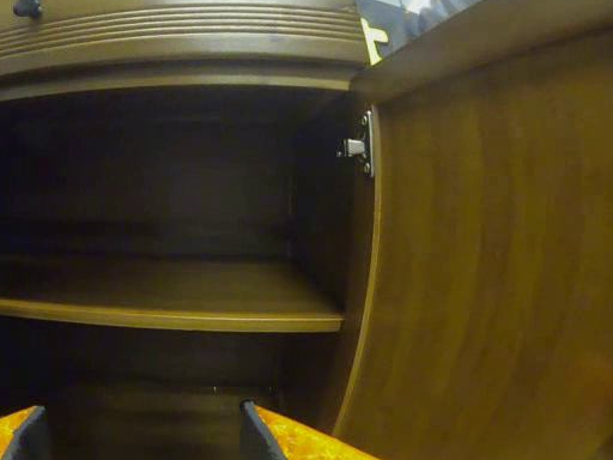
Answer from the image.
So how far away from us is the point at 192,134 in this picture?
23.8 inches
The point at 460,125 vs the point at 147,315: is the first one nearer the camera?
Yes
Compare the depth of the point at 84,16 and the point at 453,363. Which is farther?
The point at 84,16
